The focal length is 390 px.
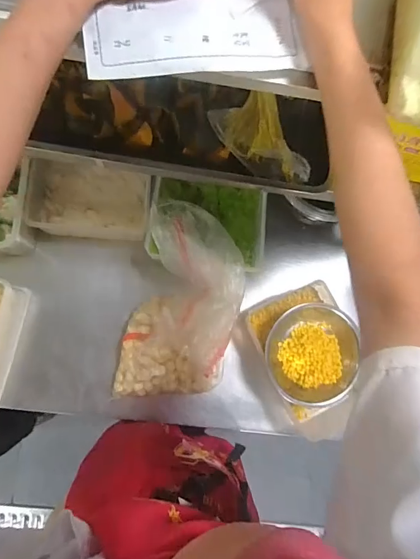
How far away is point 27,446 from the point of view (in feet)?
5.05

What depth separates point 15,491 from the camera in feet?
4.89

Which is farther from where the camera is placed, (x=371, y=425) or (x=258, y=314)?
(x=258, y=314)

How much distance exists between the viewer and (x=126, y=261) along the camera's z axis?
0.90 meters

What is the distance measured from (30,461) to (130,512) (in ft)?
4.23

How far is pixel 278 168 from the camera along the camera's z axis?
627 millimetres

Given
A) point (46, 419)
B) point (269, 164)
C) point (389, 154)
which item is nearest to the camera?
point (389, 154)

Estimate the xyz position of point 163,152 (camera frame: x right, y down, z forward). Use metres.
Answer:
(-0.076, -0.208, 0.647)

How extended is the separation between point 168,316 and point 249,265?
22.4 cm

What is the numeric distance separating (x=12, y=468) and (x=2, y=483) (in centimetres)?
5.6

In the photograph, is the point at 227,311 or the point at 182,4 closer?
the point at 182,4

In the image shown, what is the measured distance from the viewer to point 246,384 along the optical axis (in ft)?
3.05

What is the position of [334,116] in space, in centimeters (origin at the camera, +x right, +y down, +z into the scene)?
(11.1, -14.6, 35.3)

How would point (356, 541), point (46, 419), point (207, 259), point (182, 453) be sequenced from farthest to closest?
1. point (46, 419)
2. point (207, 259)
3. point (182, 453)
4. point (356, 541)

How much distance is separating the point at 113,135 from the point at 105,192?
0.27 m

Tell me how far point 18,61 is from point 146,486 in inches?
20.99

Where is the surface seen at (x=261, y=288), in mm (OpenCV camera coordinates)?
(142, 24, 1085)

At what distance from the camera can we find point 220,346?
0.83 m

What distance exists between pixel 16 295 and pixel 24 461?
979 mm

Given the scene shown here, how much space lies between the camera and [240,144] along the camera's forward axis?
2.071ft

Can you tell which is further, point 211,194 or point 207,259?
point 211,194

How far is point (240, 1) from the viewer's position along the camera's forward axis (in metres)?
0.37

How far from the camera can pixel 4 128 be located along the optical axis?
0.945 ft
